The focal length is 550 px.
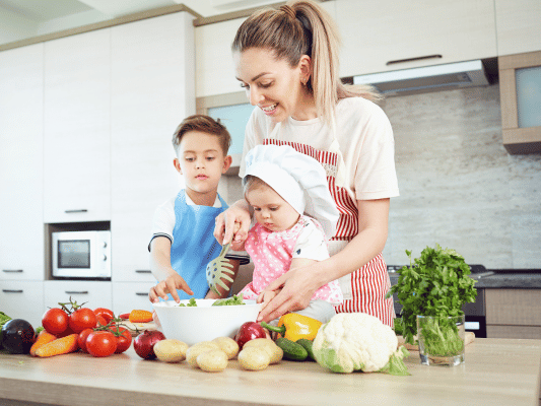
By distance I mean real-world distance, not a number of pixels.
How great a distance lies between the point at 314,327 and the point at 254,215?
0.45 m

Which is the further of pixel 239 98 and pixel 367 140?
pixel 239 98

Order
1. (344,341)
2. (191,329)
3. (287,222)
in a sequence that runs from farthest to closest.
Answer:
(287,222) → (191,329) → (344,341)

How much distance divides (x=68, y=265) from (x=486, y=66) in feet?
8.55

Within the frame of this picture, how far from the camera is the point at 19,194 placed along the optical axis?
3582 mm

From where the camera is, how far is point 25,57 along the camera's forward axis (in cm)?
361

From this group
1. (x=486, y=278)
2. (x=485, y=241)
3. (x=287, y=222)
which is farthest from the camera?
(x=485, y=241)

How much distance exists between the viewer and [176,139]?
1641 mm

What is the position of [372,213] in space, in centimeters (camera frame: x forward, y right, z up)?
(123, 23, -2)

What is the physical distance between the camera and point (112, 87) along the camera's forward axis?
3.32 meters

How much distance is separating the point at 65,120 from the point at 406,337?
3072 mm

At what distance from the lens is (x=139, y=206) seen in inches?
124

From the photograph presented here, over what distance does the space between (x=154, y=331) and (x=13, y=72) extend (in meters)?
3.30

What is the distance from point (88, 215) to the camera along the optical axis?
333 centimetres

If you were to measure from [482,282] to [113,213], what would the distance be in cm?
204

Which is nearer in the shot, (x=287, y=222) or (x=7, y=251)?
(x=287, y=222)

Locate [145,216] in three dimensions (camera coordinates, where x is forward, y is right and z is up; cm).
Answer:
(314, -71, -8)

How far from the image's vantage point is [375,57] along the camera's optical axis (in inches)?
110

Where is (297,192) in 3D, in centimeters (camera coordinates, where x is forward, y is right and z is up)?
(121, 6, 2)

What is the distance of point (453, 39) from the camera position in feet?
8.64

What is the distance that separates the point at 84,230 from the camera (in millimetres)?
3574

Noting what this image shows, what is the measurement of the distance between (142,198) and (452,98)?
1.78 m

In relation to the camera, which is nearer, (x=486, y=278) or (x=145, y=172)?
(x=486, y=278)
